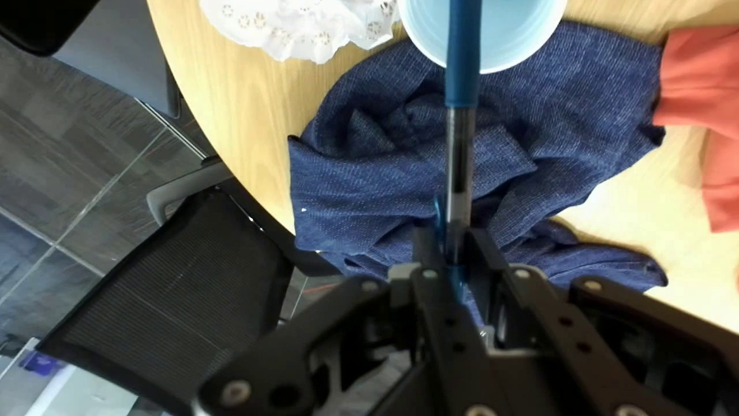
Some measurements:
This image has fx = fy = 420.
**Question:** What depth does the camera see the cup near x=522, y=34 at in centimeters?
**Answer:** 26.8 cm

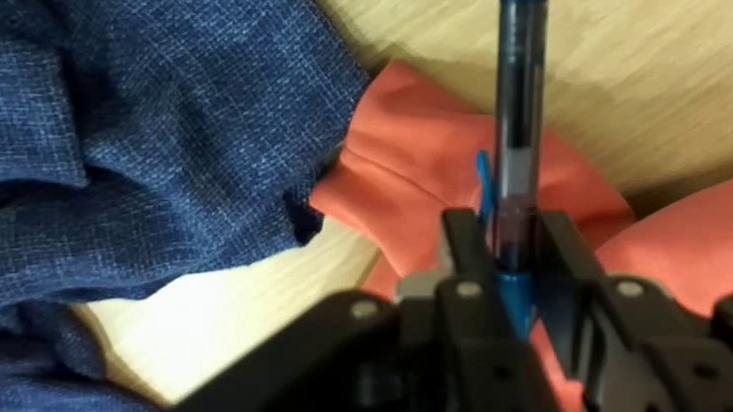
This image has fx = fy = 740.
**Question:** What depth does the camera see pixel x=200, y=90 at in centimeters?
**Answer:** 33.9 cm

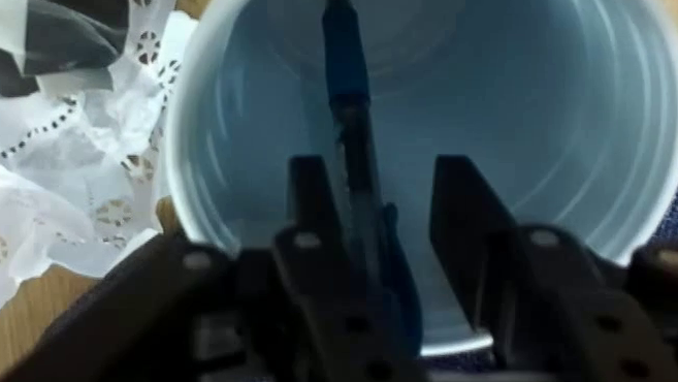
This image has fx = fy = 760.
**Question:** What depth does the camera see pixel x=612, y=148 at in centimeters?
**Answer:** 16.2 cm

